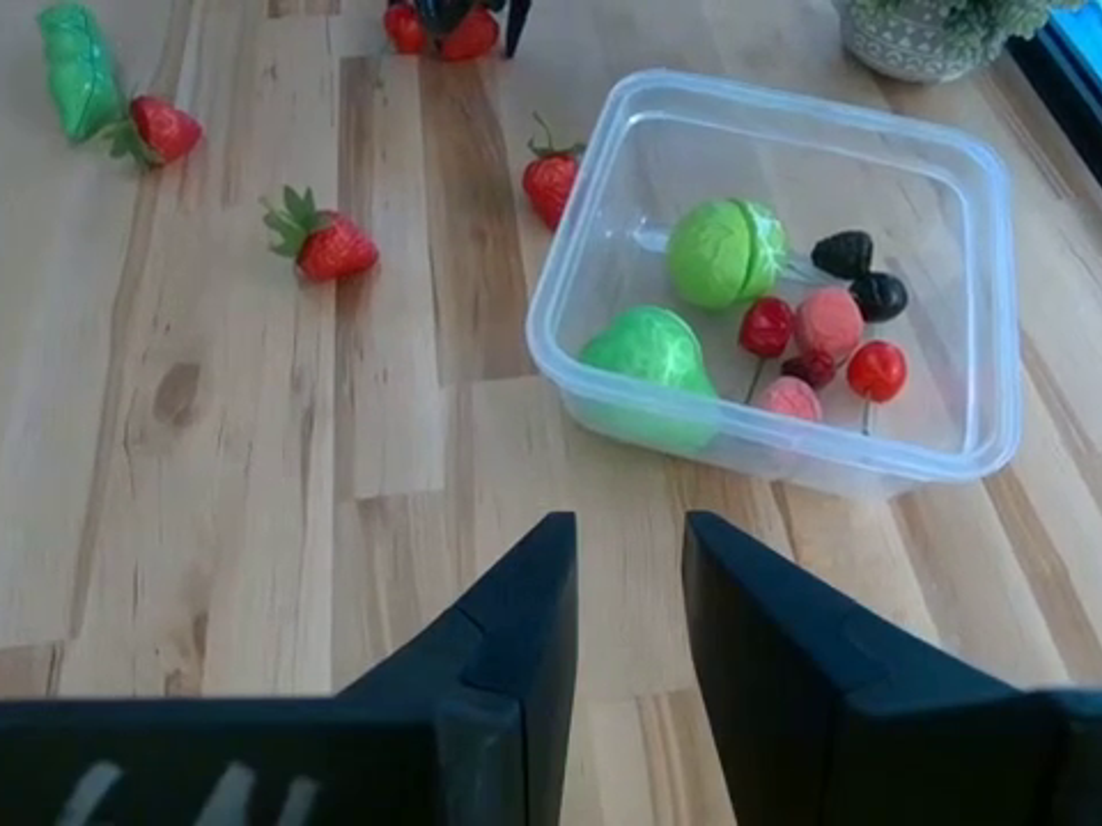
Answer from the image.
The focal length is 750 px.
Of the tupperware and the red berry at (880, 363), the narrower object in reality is the red berry.
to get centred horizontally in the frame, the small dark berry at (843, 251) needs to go left.
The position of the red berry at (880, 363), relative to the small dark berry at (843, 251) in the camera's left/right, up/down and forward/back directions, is 0.5 cm to the right, 5.3 cm down and 2.7 cm back.
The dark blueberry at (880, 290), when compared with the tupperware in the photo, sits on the right.
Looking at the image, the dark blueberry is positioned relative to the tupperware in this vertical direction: down.
